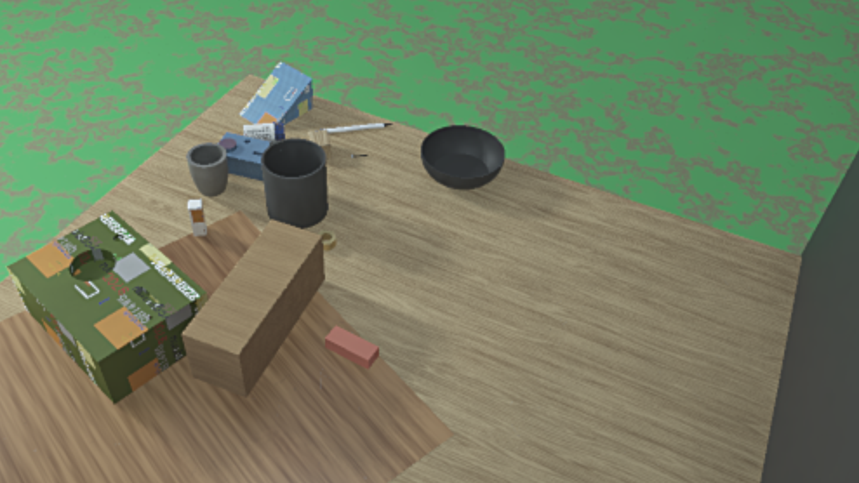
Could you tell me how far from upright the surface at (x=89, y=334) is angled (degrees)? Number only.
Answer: 89
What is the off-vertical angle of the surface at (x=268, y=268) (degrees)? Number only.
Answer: 90
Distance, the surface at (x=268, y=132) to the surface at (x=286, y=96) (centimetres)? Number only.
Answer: 9.2
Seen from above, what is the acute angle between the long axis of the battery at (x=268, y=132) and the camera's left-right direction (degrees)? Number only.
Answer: 12
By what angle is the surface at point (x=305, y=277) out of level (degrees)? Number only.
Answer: 89
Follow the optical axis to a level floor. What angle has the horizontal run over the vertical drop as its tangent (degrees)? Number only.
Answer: 45
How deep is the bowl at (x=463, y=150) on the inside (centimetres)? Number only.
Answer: 4.0
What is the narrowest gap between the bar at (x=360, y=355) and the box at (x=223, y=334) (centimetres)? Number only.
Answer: 5.0
